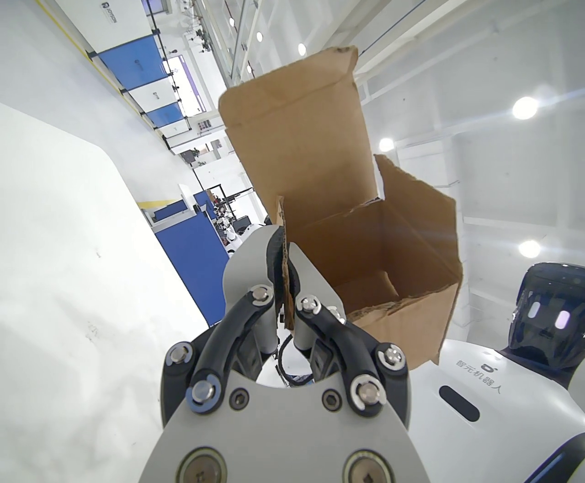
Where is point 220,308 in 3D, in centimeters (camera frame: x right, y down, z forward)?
(-36.4, 35.3, 123.7)

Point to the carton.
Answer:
(365, 237)

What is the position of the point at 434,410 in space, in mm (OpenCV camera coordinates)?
(255, 278, 350)

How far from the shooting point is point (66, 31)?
2244mm

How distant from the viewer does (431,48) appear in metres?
3.221

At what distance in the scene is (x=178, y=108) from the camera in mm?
5026

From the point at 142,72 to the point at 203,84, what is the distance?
275.9 centimetres

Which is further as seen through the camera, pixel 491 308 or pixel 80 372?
pixel 491 308

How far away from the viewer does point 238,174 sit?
6961 mm

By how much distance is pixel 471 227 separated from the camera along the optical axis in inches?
158.33

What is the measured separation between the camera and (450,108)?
135.57 inches

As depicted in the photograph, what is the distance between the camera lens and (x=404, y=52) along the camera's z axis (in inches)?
136.62

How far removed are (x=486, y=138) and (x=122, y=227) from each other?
4.765 meters

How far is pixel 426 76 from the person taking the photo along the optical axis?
3488 millimetres

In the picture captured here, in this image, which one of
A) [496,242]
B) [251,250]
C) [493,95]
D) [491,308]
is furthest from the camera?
[491,308]

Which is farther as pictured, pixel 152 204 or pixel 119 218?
pixel 152 204

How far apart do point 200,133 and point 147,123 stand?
154.5 cm

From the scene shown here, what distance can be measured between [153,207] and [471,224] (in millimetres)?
5455
